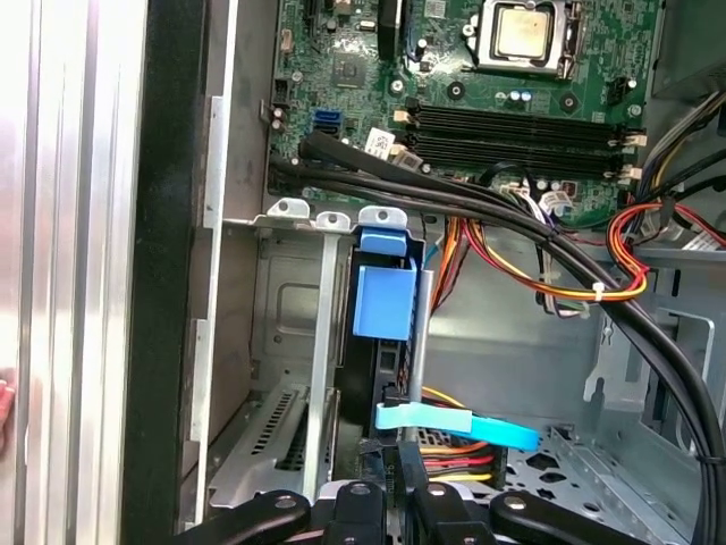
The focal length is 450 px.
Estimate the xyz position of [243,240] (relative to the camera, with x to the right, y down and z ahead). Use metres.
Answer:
(-0.074, -0.023, 0.278)

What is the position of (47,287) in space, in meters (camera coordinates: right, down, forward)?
(-0.234, 0.008, 0.328)

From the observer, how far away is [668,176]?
301 mm

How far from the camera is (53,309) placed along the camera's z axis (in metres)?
0.329

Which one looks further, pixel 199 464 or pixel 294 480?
pixel 294 480

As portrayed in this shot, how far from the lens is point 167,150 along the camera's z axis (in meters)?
0.146

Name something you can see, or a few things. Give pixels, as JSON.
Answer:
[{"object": "light blue flat cable", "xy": [454, 422]}]

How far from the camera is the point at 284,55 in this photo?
296 millimetres

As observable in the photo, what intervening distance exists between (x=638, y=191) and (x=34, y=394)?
1.499 ft

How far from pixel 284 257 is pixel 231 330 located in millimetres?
76

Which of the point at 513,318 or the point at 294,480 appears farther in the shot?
the point at 513,318

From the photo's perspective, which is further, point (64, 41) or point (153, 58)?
point (64, 41)

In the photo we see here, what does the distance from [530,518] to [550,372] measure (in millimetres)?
249

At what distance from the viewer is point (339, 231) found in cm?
16.4

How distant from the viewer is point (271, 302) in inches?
12.77

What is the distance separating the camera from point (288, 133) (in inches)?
11.80

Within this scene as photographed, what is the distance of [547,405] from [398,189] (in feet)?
0.688

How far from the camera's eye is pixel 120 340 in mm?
331
